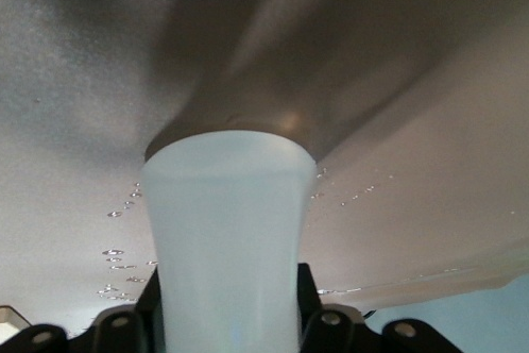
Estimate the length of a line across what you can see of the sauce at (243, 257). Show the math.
Actual span ≈ 4.5 cm
Edge pixels: (157, 257), (296, 257)
Span in pixels = 296 - 157 = 139 px
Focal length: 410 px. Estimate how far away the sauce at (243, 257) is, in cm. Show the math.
Distance from the camera = focal length × actual span / span in pixels = 410 × 4.5 / 139 = 13.3 cm
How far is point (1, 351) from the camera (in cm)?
10.1
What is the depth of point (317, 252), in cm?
34.6
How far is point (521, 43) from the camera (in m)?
0.113
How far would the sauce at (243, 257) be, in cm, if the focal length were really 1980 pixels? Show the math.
Distance from the camera = focal length × actual span / span in pixels = 1980 × 4.5 / 139 = 64.1 cm
